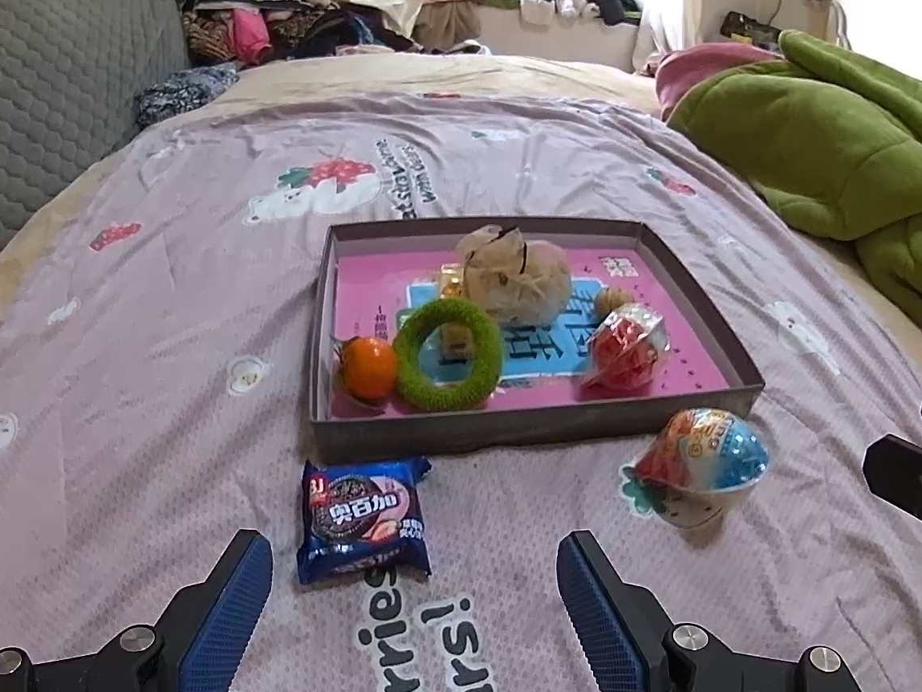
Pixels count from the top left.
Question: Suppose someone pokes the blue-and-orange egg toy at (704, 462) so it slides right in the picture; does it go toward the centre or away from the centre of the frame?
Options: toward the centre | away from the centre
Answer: away from the centre

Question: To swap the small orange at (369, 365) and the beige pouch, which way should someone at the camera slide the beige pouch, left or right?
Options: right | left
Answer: left

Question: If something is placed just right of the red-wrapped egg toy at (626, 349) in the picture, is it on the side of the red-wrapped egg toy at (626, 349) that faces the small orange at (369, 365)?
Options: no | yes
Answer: no

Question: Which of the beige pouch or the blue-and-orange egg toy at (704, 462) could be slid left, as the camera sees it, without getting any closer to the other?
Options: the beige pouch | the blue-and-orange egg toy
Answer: the beige pouch

